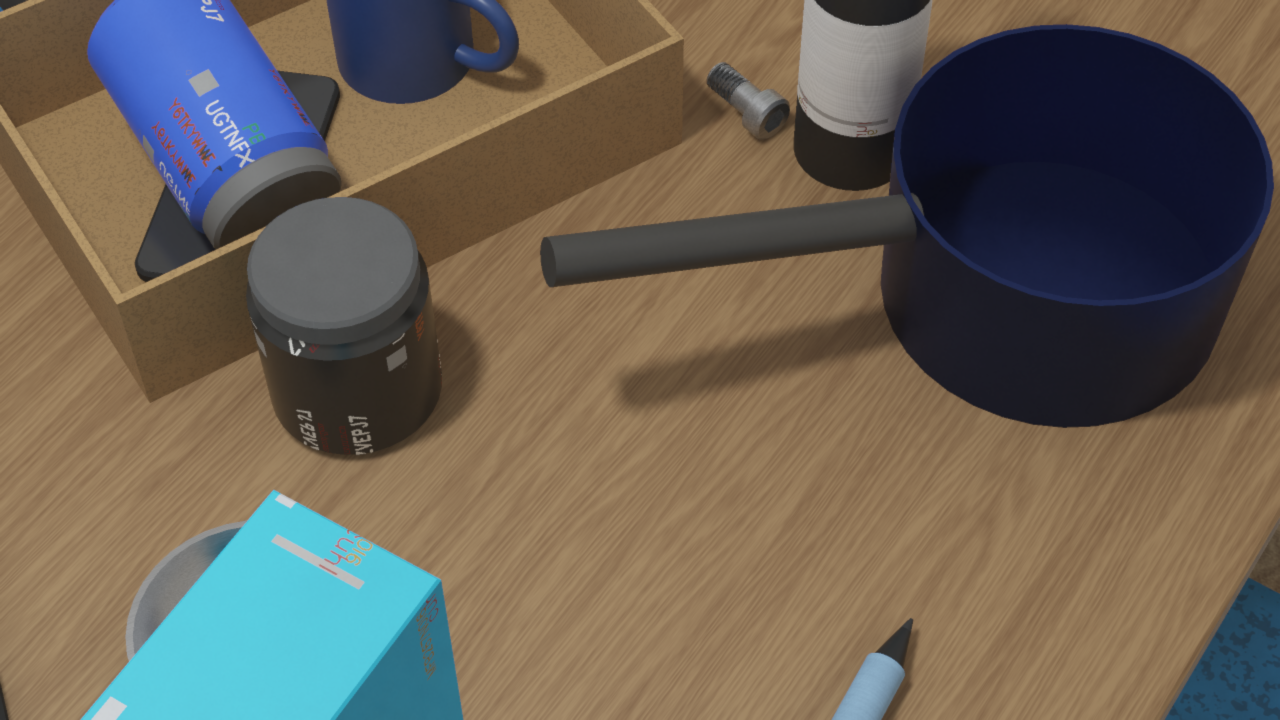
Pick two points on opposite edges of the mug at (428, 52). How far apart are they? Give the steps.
Physical span ≈ 9.8 cm
Opposite edges: (335, 52), (517, 52)
Span in the image = 517 - 335 = 182 px
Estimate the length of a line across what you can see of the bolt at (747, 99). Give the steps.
Physical span ≈ 4.7 cm
Opposite edges: (710, 70), (781, 126)
Span in the image = √((781 - 710)² + (126 - 70)²) = 90 px
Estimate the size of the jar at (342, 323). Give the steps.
Physical span ≈ 11.8 cm
Opposite edges: (322, 199), (364, 453)
Span in the image = √((364 - 322)² + (453 - 199)²) = 257 px
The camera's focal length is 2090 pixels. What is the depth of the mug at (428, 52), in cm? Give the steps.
Depth = focal length · physical span / span in the image = 2090 · 9.8 / 182 = 112.5 cm
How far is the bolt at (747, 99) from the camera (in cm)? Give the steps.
Depth = focal length · physical span / span in the image = 2090 · 4.7 / 90 = 109.1 cm
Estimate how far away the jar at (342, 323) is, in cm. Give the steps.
Depth = focal length · physical span / span in the image = 2090 · 11.8 / 257 = 96.0 cm
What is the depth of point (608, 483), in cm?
95.1
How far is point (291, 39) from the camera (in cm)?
111.7
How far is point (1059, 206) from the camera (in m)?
1.043
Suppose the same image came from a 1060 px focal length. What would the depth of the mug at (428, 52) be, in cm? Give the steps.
Depth = focal length · physical span / span in the image = 1060 · 9.8 / 182 = 57.1 cm
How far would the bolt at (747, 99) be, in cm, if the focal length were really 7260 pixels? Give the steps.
Depth = focal length · physical span / span in the image = 7260 · 4.7 / 90 = 379.1 cm
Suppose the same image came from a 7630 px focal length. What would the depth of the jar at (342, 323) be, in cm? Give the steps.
Depth = focal length · physical span / span in the image = 7630 · 11.8 / 257 = 350.3 cm
